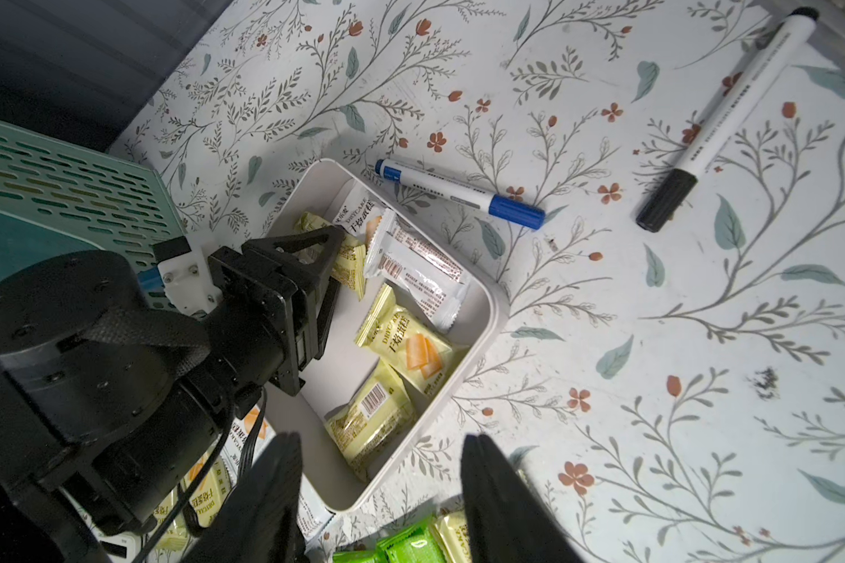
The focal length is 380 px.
Is the storage box at <335, 375> less than 35 centimetres from the gripper's fingertips? Reply YES or NO.
YES.
